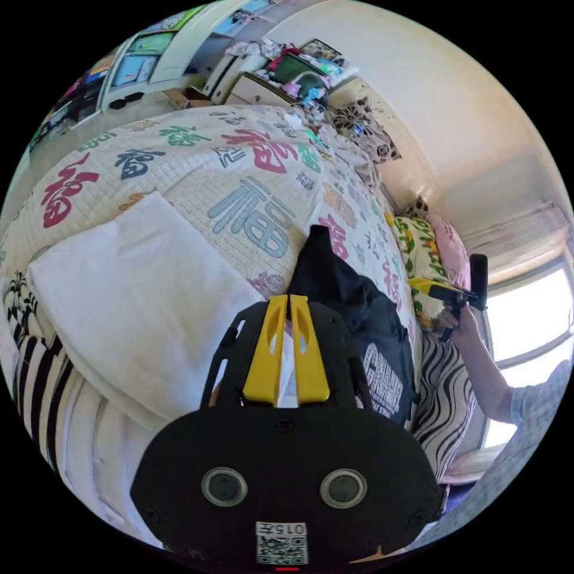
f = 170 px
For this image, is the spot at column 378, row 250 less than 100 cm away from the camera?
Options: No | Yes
Yes
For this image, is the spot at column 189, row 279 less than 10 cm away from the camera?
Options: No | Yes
No
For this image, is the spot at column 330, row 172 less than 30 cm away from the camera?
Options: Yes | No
No
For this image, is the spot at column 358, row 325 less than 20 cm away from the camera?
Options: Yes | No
No
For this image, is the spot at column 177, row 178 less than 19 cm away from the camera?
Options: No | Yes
No
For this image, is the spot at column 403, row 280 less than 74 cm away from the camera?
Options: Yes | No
No
